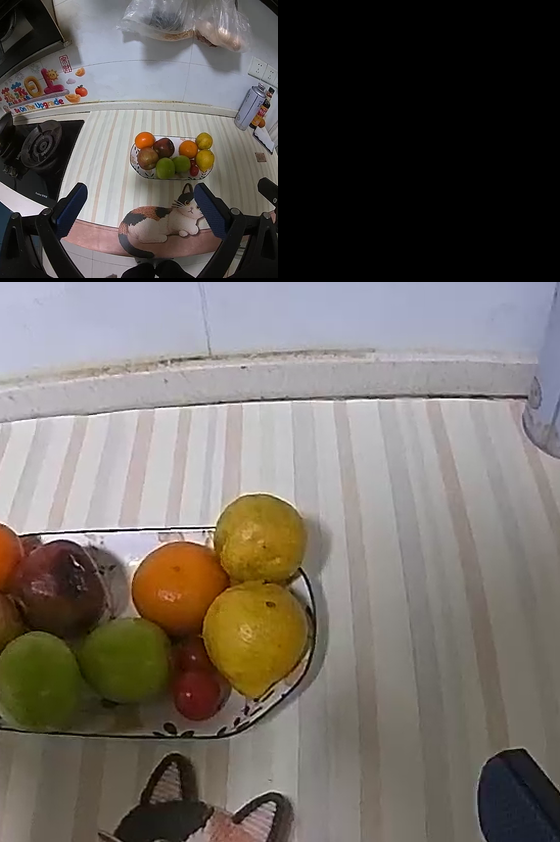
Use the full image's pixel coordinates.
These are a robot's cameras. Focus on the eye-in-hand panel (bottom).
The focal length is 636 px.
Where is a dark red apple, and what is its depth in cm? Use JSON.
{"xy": [61, 586], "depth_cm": 39.6}
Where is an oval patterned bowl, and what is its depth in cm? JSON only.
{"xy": [280, 687], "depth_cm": 38.4}
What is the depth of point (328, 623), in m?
0.431
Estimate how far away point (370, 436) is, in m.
0.526
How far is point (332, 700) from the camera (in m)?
0.401
